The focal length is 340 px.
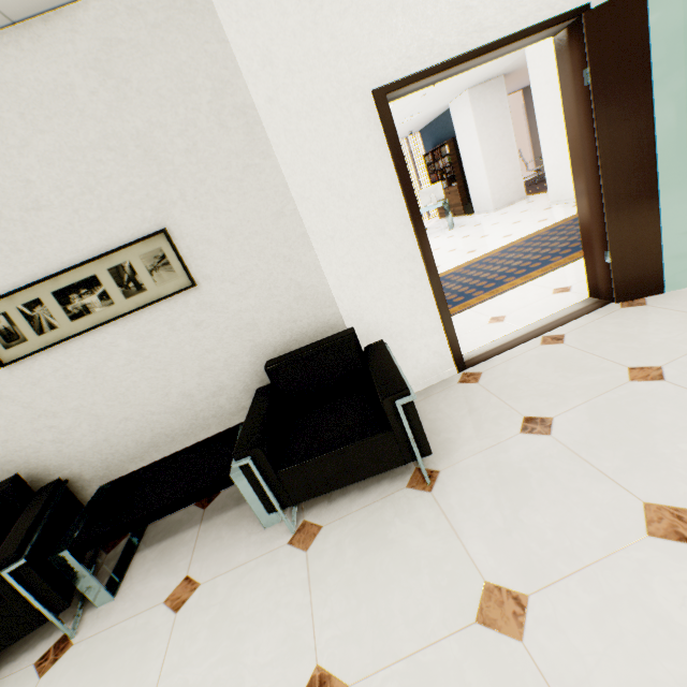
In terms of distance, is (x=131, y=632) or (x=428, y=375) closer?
(x=131, y=632)

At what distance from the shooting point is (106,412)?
2.46 meters

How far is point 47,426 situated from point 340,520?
2148 millimetres

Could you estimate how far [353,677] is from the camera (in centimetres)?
128

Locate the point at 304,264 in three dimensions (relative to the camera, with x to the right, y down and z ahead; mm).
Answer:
(-275, -554, 2412)

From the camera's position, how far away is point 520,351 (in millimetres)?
2816

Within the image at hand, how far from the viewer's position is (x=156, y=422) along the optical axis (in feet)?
8.34

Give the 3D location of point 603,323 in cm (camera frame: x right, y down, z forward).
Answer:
(206, -16, 272)

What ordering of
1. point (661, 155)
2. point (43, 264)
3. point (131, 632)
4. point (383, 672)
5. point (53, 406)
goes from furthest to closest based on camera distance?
point (661, 155)
point (53, 406)
point (43, 264)
point (131, 632)
point (383, 672)

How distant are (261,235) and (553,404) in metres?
2.17

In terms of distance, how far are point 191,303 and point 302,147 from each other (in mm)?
1258

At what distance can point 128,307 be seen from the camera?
228 centimetres

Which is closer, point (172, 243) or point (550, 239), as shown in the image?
point (172, 243)

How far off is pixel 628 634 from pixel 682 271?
317 cm

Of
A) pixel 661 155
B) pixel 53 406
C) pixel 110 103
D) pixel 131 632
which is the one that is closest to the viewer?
pixel 131 632

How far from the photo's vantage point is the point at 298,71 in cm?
208

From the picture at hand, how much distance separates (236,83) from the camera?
2041mm

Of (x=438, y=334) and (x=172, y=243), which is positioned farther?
(x=438, y=334)

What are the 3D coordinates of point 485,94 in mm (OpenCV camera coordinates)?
(3513, -6138, 8484)

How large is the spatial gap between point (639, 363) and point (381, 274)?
5.77 ft

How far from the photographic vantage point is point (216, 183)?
2170mm

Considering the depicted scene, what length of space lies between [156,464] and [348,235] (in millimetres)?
2121

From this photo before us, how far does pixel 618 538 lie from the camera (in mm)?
1365
